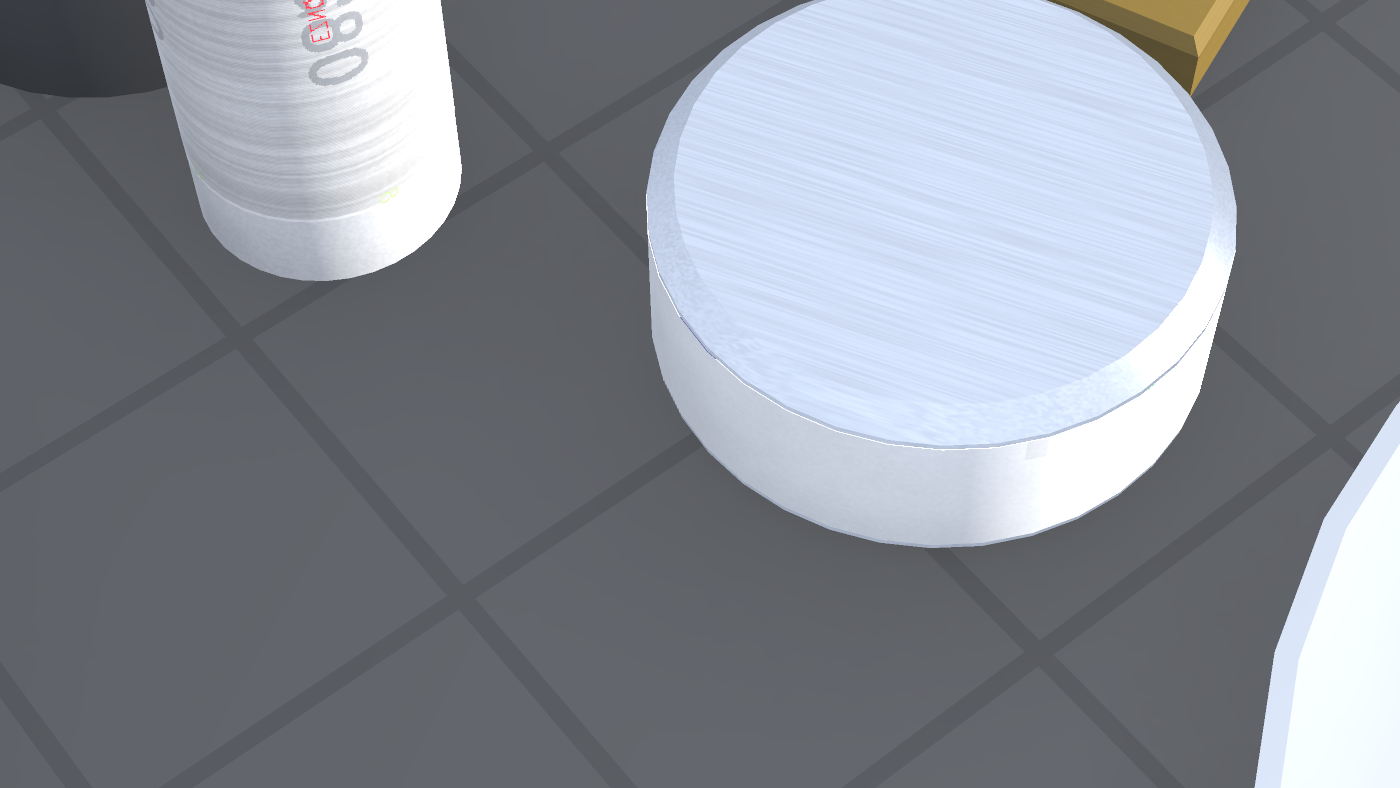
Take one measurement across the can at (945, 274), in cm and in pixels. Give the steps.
Physical span: about 8.2 cm
Edge pixels: (649, 274), (1229, 274)
Span in pixels = 1229 - 649 = 580 px
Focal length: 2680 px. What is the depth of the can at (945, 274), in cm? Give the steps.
Distance = focal length * physical span / span in pixels = 2680 * 8.2 / 580 = 37.9 cm
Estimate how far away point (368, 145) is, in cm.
39.5
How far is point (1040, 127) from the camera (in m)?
0.388
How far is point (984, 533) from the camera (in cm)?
38.2
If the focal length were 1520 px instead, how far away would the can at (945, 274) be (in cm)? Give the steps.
Distance = focal length * physical span / span in pixels = 1520 * 8.2 / 580 = 21.5 cm
